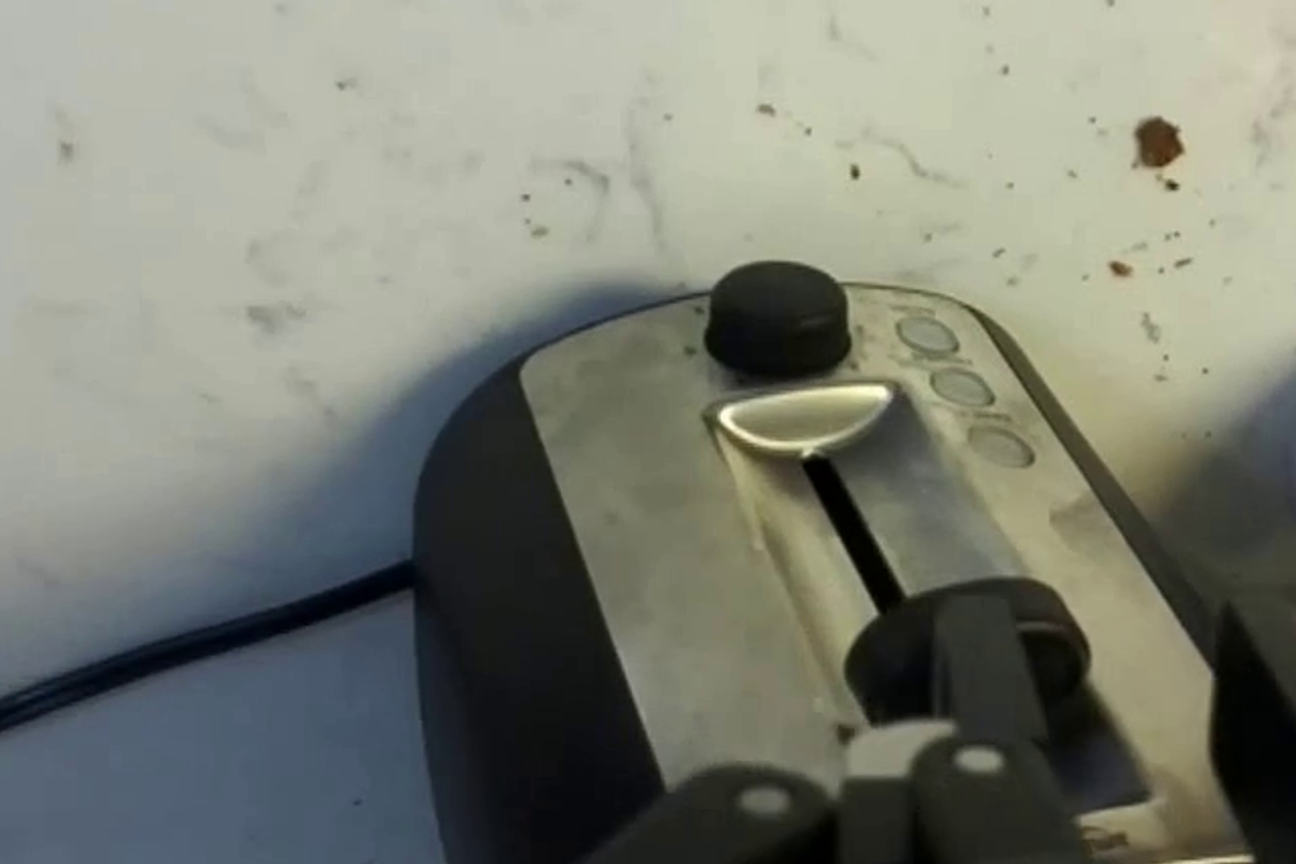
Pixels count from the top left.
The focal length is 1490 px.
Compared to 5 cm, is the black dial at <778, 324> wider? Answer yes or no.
no
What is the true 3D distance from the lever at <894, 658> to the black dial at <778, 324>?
86 mm
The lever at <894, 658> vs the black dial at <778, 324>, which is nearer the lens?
the lever
